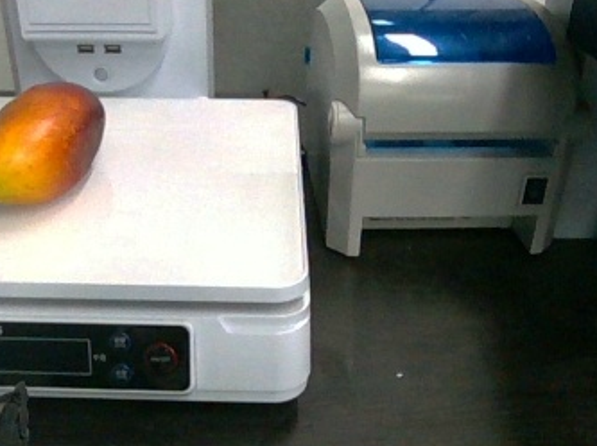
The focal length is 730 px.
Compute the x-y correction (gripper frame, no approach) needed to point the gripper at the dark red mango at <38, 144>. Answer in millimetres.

It's 133 mm left and 83 mm down.

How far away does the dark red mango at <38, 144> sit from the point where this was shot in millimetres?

Somewhere near 407 mm.

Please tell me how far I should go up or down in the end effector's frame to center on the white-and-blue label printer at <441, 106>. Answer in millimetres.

The gripper should go 93 mm down.

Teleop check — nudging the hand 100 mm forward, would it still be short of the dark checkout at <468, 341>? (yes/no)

Yes.

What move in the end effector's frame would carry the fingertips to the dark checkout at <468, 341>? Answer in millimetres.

You'd move 128 mm right, 215 mm down and 299 mm forward.

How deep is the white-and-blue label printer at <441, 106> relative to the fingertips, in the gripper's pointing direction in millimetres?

401 mm ahead.

